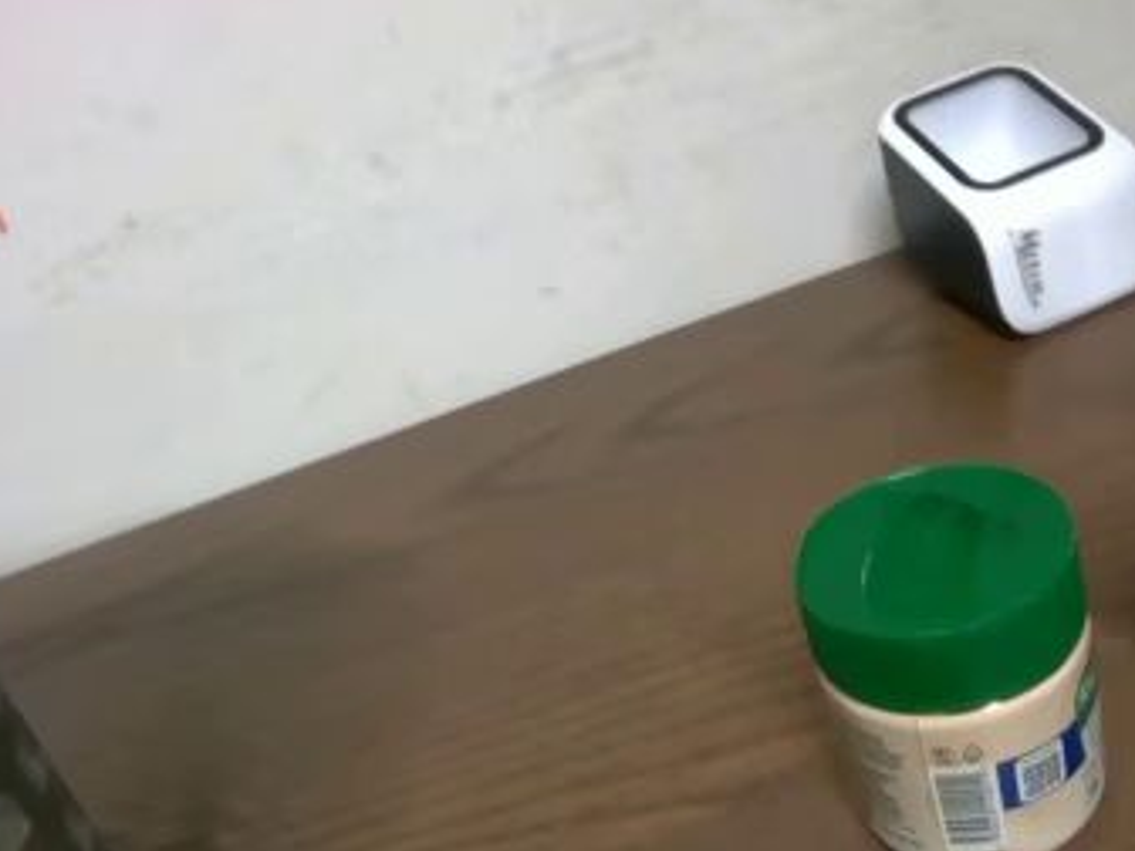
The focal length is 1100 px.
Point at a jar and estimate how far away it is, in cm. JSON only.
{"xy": [940, 582], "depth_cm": 24.5}
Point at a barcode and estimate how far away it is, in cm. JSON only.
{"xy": [971, 815], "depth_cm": 26.2}
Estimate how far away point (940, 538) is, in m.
0.256
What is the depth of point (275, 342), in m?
0.565
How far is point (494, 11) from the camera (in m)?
0.513
